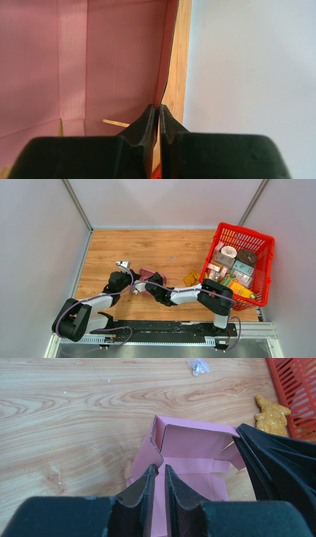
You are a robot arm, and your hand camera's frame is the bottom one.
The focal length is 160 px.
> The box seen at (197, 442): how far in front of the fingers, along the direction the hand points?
Approx. 5.1 cm.
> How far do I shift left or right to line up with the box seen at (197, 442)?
Right: 4.6 cm.
